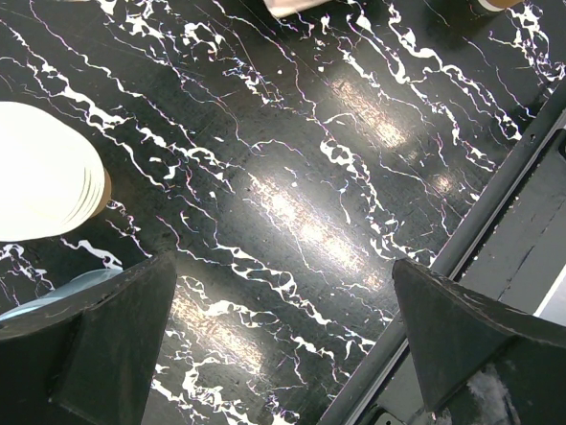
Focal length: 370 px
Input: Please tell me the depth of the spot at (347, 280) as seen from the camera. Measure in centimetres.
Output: About 43 cm.
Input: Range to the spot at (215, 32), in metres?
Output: About 0.40 m.
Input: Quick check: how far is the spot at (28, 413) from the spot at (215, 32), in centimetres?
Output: About 41 cm.
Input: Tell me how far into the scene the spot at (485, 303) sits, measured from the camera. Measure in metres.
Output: About 0.10 m.
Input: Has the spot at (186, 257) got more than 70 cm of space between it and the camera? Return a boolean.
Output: False
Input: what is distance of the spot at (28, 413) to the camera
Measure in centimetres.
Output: About 7 cm.
